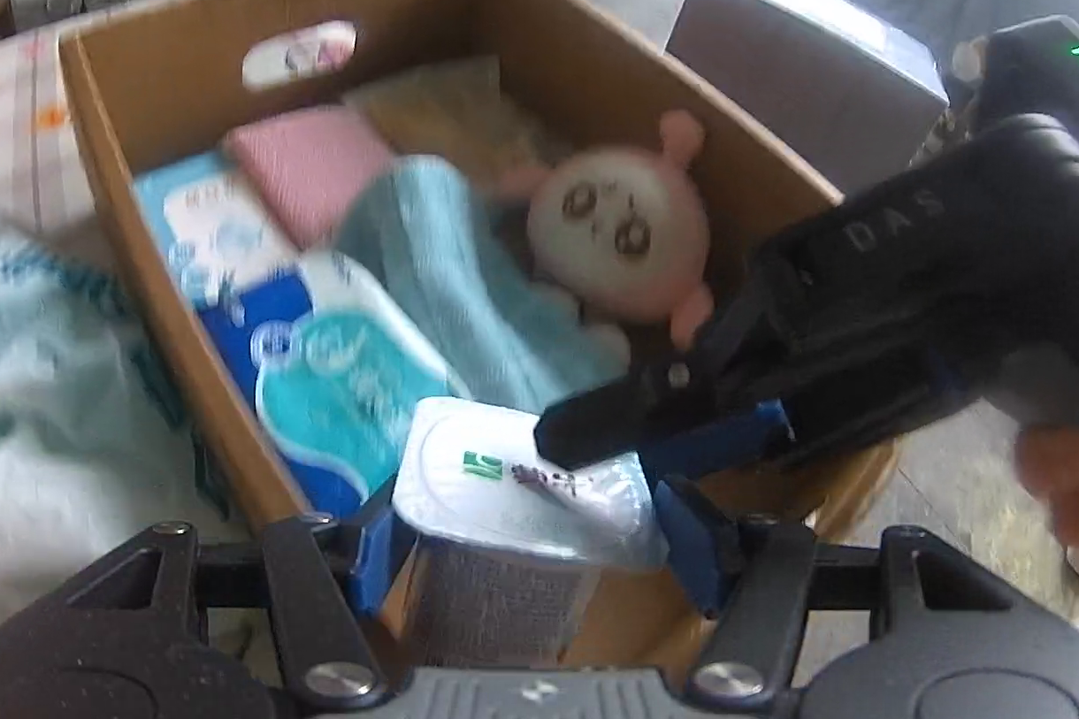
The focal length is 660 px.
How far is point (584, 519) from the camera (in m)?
0.128
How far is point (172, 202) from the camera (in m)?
0.298
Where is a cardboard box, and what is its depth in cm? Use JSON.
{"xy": [827, 75], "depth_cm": 115.8}
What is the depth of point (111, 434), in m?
0.151
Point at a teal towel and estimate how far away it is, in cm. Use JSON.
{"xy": [419, 226], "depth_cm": 29.0}
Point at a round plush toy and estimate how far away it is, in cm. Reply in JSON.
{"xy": [620, 231], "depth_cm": 31.7}
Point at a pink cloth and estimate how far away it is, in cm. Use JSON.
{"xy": [310, 163], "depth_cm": 33.0}
